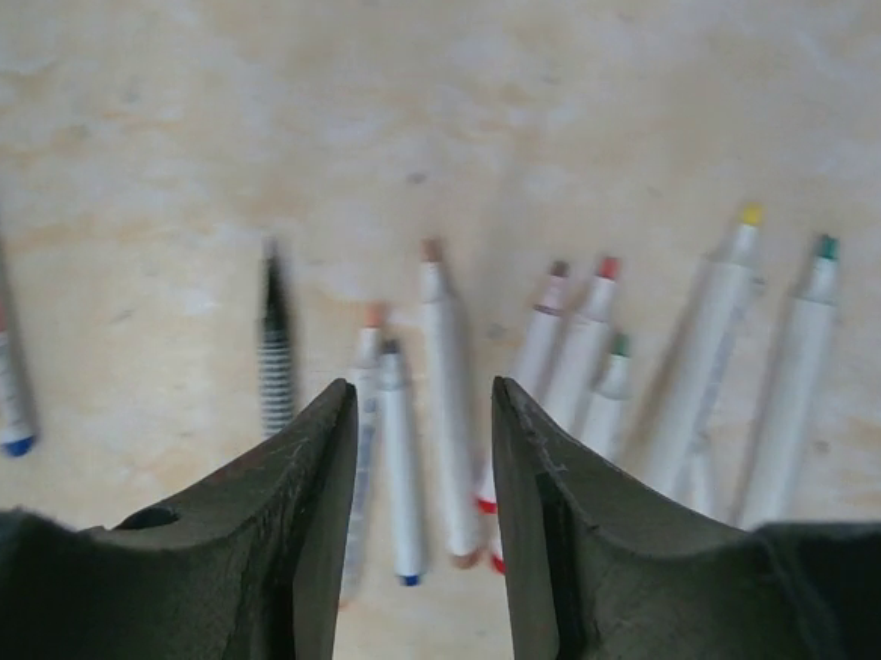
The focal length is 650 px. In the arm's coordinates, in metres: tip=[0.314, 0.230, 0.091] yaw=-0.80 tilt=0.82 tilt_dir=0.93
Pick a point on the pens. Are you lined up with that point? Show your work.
Pens: at (587, 366)
Going straight down, the gripper lands at: (464, 352)
Offset right in the image ≈ 0.040 m
Offset up in the image ≈ -0.004 m
Image right, in the arm's axes = (cos(yaw), sin(yaw)) = (cos(-0.80), sin(-0.80)) = (0.697, -0.717)
Image up, in the arm's axes = (-sin(yaw), cos(yaw)) = (0.717, 0.697)
Move = offset right · image right + offset up · image up = 0.040 · (0.697, -0.717) + (-0.004) · (0.717, 0.697) = (0.025, -0.031) m
Target = tip + move = (0.314, 0.230) + (0.025, -0.031) = (0.339, 0.199) m
Length of the move = √(0.025² + (-0.031)²) = 0.040 m
Lined up (within 0.02 m)? 0.040 ≥ 0.02, so no
